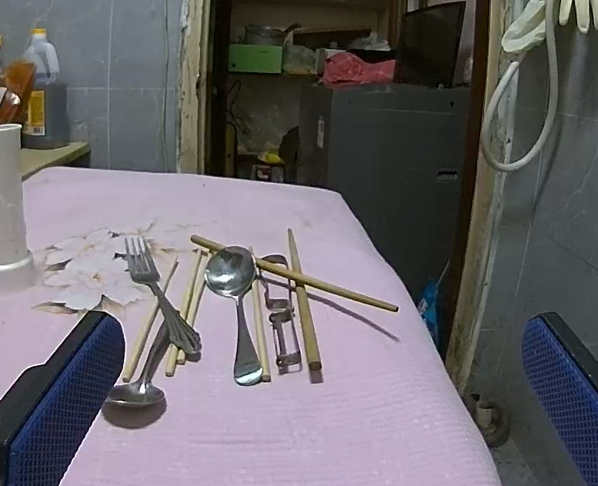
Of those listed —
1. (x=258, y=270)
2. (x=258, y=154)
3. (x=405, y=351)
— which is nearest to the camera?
(x=405, y=351)

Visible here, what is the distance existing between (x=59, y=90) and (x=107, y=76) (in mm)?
113

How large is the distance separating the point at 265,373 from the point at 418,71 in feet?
5.134

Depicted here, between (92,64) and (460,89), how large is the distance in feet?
3.528

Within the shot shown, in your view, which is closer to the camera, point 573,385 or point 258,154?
point 573,385

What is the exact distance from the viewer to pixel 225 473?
0.198 meters

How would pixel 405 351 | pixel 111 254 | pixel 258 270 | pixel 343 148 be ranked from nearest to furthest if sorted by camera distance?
1. pixel 405 351
2. pixel 258 270
3. pixel 111 254
4. pixel 343 148

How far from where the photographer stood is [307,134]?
1655 mm

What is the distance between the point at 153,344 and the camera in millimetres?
294

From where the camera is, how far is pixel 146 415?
0.754ft

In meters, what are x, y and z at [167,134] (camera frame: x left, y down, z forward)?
(0.286, -0.228, 0.977)

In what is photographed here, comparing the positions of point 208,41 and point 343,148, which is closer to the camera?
point 208,41

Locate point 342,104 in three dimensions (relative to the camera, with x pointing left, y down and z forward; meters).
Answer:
(-0.124, -0.399, 1.320)

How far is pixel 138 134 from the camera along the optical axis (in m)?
0.968

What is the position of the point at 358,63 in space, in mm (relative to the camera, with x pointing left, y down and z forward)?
(-254, -770, 1923)

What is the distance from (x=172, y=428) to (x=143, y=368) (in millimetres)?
56

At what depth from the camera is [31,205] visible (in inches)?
20.81

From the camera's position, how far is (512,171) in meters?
1.042

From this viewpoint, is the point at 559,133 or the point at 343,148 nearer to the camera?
the point at 559,133

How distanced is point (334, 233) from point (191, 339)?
0.242 m

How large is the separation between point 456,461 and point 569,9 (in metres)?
0.836

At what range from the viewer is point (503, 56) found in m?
0.946

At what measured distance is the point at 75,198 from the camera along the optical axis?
22.25 inches
